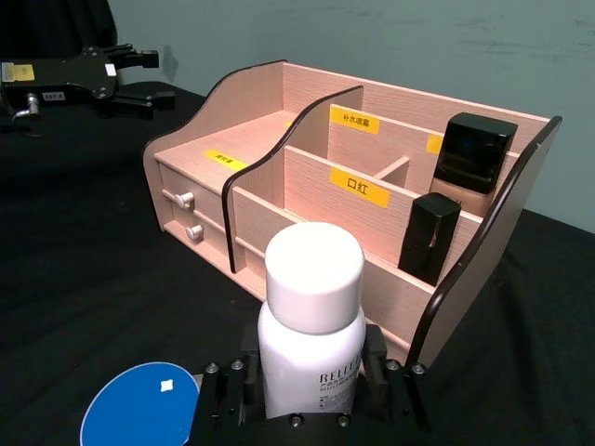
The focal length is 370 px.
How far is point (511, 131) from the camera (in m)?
0.21
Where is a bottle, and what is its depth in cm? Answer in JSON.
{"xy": [310, 318], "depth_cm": 11.8}
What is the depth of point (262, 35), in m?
0.58
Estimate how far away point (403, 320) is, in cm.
20.7
